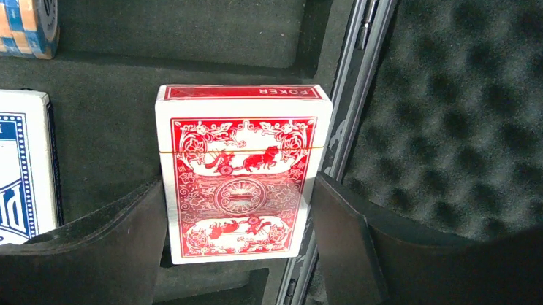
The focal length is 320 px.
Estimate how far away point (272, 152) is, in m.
0.124
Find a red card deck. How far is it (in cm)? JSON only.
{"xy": [242, 133], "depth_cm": 11.7}
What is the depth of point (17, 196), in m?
0.119
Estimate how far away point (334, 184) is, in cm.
12.0
